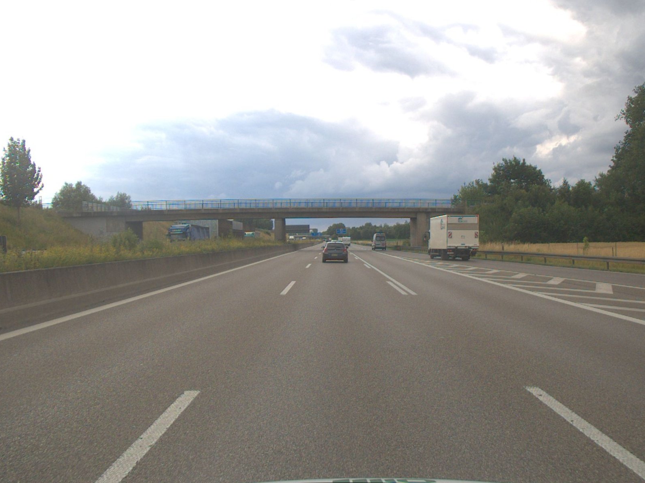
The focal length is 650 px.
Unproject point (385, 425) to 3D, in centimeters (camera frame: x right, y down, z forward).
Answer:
(53, 147, 542)

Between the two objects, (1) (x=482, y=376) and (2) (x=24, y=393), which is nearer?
(2) (x=24, y=393)

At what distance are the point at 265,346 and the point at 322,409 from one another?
3631 mm

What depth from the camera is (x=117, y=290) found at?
56.7ft

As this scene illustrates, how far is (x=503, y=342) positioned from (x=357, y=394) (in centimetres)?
407

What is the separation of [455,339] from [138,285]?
1169 centimetres

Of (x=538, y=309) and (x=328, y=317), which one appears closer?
(x=328, y=317)

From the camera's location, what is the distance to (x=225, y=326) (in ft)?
38.5

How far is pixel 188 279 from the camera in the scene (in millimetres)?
25546

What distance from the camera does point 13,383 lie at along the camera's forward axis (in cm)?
729

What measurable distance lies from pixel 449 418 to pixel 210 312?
29.8 ft

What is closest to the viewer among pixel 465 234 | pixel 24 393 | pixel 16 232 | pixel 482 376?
pixel 24 393

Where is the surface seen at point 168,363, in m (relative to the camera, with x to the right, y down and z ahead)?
(-1.93, 1.46, 8.24)

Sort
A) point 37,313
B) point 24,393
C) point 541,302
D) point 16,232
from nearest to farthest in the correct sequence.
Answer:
point 24,393, point 37,313, point 541,302, point 16,232

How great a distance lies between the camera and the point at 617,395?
6429 millimetres

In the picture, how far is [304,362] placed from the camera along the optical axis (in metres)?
8.24

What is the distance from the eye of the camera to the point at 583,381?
707cm

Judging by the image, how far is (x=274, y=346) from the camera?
947 cm

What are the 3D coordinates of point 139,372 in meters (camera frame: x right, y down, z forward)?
(-2.10, 1.44, 7.60)

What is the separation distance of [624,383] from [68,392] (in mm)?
5848

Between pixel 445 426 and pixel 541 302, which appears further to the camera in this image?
pixel 541 302

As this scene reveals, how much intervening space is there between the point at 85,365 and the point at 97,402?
2.03 meters

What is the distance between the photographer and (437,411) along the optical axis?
5921 millimetres
